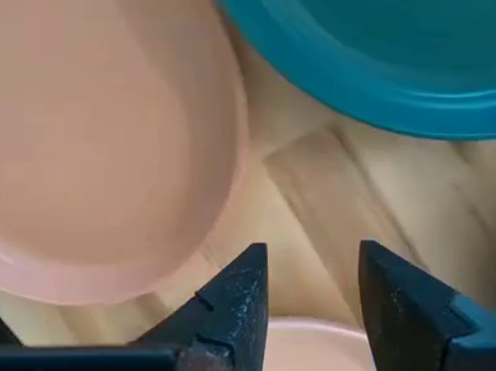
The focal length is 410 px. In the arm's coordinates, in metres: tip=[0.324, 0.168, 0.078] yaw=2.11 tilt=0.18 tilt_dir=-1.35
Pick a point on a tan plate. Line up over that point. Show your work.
Tan plate: at (51, 125)
Spot straight below the gripper: (331, 173)
Gap right in the image ≈ -0.135 m
Gap up in the image ≈ 0.020 m
Image right, in the arm's axes = (cos(yaw), sin(yaw)) = (cos(2.11), sin(2.11)) = (-0.513, 0.858)
Image up, in the arm's axes = (-sin(yaw), cos(yaw)) = (-0.858, -0.513)
Move = gap right * image right + gap up * image up = -0.135 * (-0.513, 0.858) + 0.020 * (-0.858, -0.513) = (0.052, -0.126) m
Goal = tip + move = (0.324, 0.168) + (0.052, -0.126) = (0.376, 0.042) m
Distance to move = sqrt(0.052^2 + (-0.126)^2) = 0.136 m
Lined up already (within 0.02 m)? 0.136 >= 0.02, so no
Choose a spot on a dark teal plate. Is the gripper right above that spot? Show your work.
Dark teal plate: at (446, 36)
Spot straight below the gripper: (331, 173)
Gap right in the image ≈ 0.041 m
Gap up in the image ≈ 0.059 m
Image right, in the arm's axes = (cos(yaw), sin(yaw)) = (cos(2.11), sin(2.11)) = (-0.513, 0.858)
Image up, in the arm's axes = (-sin(yaw), cos(yaw)) = (-0.858, -0.513)
Move = gap right * image right + gap up * image up = 0.041 * (-0.513, 0.858) + 0.059 * (-0.858, -0.513) = (-0.072, 0.005) m
Goal = tip + move = (0.324, 0.168) + (-0.072, 0.005) = (0.252, 0.173) m
Distance to move = sqrt((-0.072)^2 + 0.005^2) = 0.072 m
Lined up (within 0.02 m)? 0.072 >= 0.02, so no
